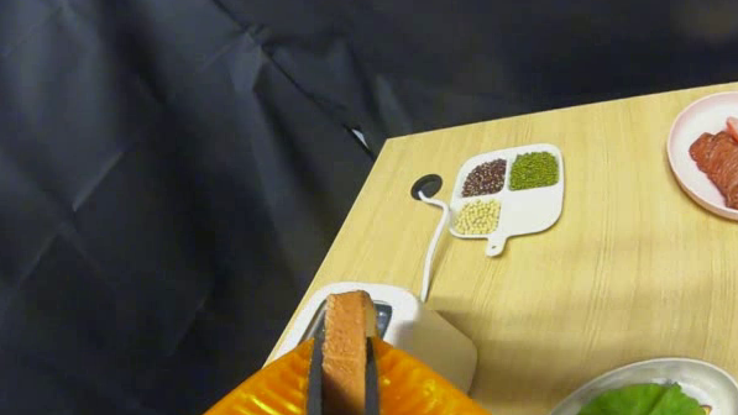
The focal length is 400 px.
Check which of the toaster @ (408, 329) and the bread slice @ (347, 360) is farther from the camera. -> the toaster
depth of point (304, 271) -> 101.5 cm
How far is the bread slice @ (347, 360) to point (304, 271)? -> 90.9 cm
Please estimate how far point (29, 336) lies from the toaster @ (408, 329). -> 75.9 cm
Nearer to camera: point (230, 93), or point (517, 130)? -> point (517, 130)
